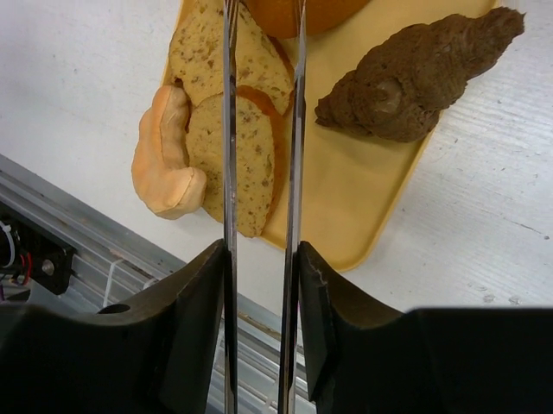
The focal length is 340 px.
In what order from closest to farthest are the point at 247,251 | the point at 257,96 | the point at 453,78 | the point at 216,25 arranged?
the point at 453,78 < the point at 257,96 < the point at 216,25 < the point at 247,251

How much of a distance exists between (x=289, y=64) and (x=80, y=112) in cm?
24.3

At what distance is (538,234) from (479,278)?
0.153 ft

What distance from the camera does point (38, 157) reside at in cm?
39.4

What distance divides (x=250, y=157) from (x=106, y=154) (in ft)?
0.642

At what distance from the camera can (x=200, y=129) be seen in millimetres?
247

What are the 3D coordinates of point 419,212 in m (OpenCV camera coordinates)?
(0.104, 0.000, 0.247)

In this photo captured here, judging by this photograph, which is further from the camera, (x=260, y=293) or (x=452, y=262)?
(x=260, y=293)

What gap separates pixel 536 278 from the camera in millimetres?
226

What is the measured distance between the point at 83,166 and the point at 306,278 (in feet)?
1.148

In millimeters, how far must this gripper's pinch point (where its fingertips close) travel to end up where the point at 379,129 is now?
100

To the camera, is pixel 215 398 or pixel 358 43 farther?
pixel 215 398

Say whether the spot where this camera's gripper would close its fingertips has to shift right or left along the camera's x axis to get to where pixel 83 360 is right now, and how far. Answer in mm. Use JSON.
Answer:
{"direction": "left", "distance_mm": 19}

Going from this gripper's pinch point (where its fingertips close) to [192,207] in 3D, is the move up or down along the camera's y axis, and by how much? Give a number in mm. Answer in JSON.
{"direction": "up", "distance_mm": 20}

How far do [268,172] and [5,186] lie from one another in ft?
1.312

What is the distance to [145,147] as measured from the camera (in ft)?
0.922

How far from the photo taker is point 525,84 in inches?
8.26

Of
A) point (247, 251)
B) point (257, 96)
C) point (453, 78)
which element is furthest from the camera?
point (247, 251)

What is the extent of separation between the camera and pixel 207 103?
0.232 metres

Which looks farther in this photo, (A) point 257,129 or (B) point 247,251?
(B) point 247,251

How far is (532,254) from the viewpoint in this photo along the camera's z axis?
0.736ft

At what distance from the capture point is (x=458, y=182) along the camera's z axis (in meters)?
0.234

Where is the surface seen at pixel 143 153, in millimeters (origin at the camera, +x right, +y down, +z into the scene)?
(-112, -49, 283)

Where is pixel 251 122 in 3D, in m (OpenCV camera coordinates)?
(-0.017, -0.060, 0.225)

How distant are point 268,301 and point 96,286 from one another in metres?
0.228

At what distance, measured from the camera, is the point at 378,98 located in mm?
183

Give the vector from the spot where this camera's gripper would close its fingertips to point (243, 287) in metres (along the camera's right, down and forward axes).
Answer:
(-0.025, 0.054, 0.166)
